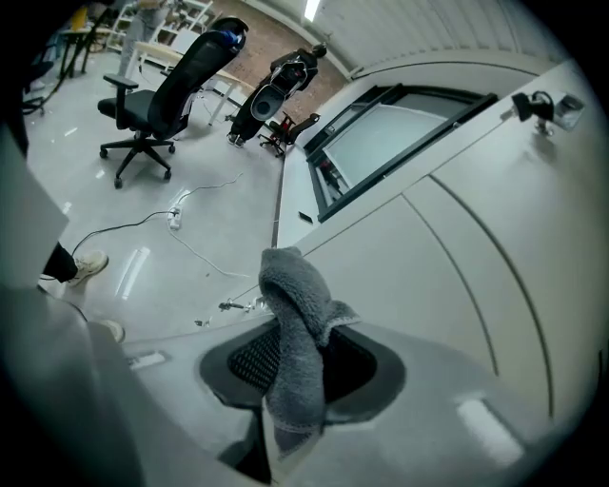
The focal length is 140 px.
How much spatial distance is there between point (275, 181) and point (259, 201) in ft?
2.086

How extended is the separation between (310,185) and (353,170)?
60.6 centimetres

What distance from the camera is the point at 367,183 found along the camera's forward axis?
1048mm

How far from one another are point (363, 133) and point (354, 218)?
219.7 centimetres

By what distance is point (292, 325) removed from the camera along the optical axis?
8.3 cm

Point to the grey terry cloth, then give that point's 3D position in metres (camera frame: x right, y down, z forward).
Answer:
(291,303), at (-0.009, 0.039, 0.088)

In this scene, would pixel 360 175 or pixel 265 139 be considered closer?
pixel 360 175

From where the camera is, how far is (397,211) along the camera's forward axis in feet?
0.337

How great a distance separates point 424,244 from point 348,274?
0.061 meters

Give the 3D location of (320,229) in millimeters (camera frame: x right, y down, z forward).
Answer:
(18, -17, 170)

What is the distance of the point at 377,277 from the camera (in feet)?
0.311

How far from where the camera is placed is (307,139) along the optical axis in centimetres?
275.7

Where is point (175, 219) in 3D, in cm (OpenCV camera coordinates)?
(-79.7, -15.1, 70.2)

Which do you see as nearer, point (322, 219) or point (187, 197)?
point (187, 197)

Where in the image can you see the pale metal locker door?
(439, 247)

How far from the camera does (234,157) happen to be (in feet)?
4.980

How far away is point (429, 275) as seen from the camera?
6.9 cm

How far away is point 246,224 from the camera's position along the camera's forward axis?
3.838 feet

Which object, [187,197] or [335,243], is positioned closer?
[335,243]
